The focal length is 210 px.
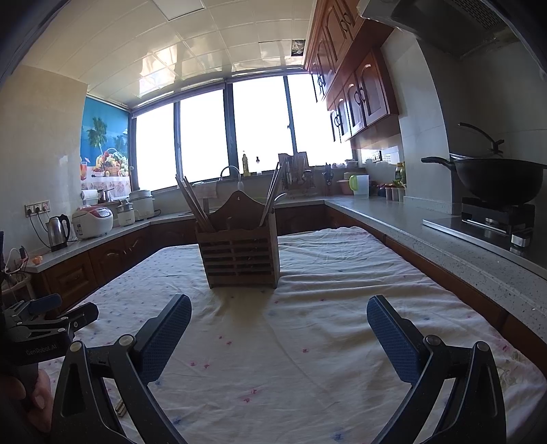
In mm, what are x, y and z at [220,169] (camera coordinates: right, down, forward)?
(-621, -711, 2156)

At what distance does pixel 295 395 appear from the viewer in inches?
6.02

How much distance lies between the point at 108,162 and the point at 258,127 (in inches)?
67.80

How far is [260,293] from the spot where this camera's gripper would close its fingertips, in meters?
0.25

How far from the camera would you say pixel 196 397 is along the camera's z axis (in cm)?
15.1

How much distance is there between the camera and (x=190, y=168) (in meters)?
2.16

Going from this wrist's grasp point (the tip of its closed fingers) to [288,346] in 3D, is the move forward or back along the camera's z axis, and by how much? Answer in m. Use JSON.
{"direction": "forward", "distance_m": 0.097}

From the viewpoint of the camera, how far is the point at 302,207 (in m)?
1.48

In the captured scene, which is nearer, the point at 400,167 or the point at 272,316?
the point at 272,316

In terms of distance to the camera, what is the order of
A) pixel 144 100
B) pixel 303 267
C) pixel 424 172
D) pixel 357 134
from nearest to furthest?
pixel 303 267, pixel 424 172, pixel 357 134, pixel 144 100

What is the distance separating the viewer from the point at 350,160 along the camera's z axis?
6.435ft

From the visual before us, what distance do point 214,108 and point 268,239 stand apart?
90.21 inches

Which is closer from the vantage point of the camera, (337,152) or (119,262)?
(119,262)

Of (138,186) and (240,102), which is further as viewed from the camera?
(138,186)

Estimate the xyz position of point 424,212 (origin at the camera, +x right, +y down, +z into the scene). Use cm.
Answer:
(55.4, -8.5, 65.7)

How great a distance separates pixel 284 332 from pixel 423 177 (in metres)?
0.85

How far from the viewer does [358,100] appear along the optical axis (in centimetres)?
106.6

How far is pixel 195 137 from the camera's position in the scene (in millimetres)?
2082

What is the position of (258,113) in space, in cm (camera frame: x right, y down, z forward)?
(-21.0, -132.0, 201.4)

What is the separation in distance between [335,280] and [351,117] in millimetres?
1370

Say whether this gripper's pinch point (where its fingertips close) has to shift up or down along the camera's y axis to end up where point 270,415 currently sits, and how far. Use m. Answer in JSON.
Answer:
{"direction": "down", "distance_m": 0.120}

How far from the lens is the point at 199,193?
2002 millimetres

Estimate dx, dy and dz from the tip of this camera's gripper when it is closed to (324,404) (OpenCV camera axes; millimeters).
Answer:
(40, 114, 8)

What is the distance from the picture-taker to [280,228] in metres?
1.52

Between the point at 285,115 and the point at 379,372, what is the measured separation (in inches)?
91.95

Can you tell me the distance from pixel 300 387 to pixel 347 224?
86.7cm

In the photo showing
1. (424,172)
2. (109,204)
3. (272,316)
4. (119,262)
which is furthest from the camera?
(109,204)
